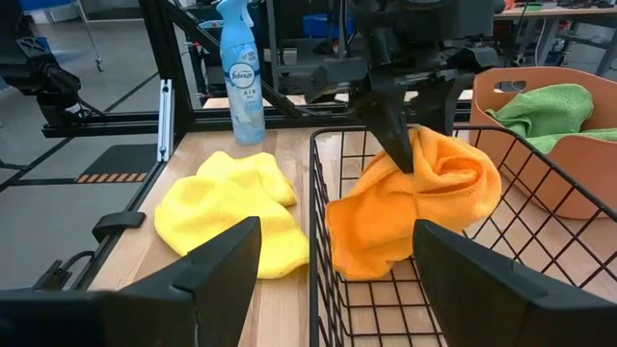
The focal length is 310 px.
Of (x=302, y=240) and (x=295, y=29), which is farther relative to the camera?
(x=295, y=29)

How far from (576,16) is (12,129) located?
4718 mm

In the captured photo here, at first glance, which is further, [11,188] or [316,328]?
[11,188]

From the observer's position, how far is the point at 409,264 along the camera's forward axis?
0.34m

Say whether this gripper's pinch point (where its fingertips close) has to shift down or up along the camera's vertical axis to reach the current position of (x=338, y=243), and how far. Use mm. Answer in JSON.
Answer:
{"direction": "down", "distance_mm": 45}

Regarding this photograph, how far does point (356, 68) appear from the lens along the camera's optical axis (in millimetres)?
238

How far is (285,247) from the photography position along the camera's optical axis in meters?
0.34

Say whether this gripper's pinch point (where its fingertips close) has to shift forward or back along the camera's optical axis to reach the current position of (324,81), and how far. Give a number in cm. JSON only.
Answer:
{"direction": "forward", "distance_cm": 12.4}

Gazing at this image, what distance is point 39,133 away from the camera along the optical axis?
245.1 centimetres

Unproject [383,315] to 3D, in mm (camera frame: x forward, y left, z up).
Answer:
(289, -68, -130)

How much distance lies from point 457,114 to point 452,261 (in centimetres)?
61.7

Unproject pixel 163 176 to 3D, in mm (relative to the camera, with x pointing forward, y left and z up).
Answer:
(491, 231, -3)

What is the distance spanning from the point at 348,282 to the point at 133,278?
0.23m

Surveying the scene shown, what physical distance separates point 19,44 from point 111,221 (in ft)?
1.23

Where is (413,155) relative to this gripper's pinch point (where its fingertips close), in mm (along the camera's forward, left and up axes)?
(147, -74, 34)

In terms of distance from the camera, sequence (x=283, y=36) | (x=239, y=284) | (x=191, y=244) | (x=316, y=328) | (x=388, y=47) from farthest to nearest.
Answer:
1. (x=283, y=36)
2. (x=191, y=244)
3. (x=388, y=47)
4. (x=316, y=328)
5. (x=239, y=284)

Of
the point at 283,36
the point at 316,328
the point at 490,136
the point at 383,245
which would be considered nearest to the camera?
the point at 316,328

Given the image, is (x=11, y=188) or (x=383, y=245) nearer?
(x=383, y=245)

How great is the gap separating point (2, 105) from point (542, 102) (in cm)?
410.3

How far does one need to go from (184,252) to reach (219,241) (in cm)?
29.3

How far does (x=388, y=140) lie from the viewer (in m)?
0.26

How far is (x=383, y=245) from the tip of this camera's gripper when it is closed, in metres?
0.19

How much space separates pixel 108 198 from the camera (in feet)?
5.70

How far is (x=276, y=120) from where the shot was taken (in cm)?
61.1

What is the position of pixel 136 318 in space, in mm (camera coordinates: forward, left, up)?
(40, 23, -19)

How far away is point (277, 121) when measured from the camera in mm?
612

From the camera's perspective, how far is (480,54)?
0.898 feet
